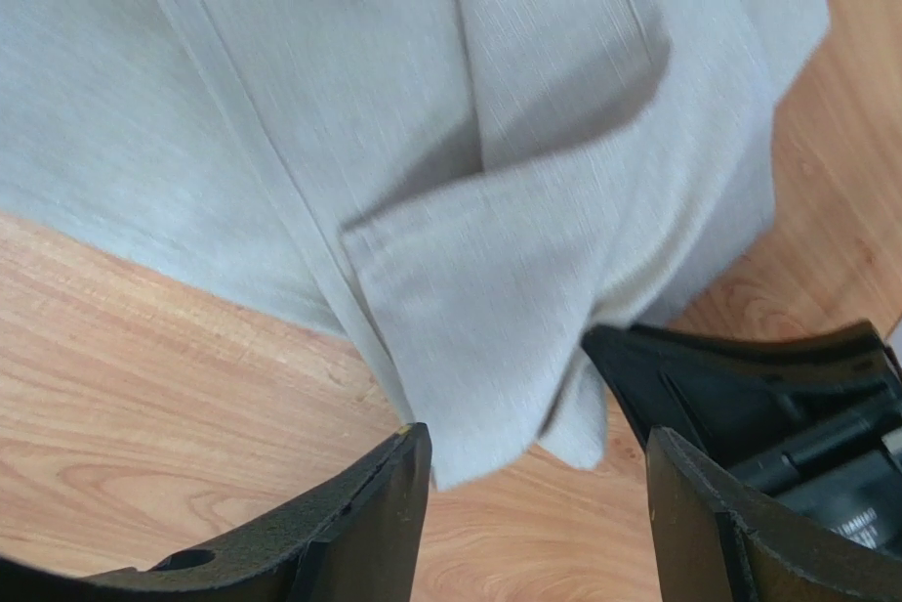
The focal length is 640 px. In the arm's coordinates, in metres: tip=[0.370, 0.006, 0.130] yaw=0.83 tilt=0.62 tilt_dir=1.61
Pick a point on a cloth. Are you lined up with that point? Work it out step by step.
Cloth: at (451, 177)
Going straight down, the gripper lands at: (406, 292)
Offset right in the picture ≈ 0.024 m
Offset up in the picture ≈ 0.039 m
Picture right, in the arm's axes = (cos(yaw), sin(yaw)) = (cos(0.83), sin(0.83)) = (0.675, 0.738)
Picture up, in the arm's axes = (-sin(yaw), cos(yaw)) = (-0.738, 0.675)
Move = offset right × picture right + offset up × picture up = 0.024 × (0.675, 0.738) + 0.039 × (-0.738, 0.675) = (-0.013, 0.044) m
Goal = tip + move = (0.370, 0.006) + (-0.013, 0.044) = (0.357, 0.050) m
Length of the move = √((-0.013)² + 0.044²) = 0.046 m
Lined up (within 0.02 m)? 0.046 ≥ 0.02, so no
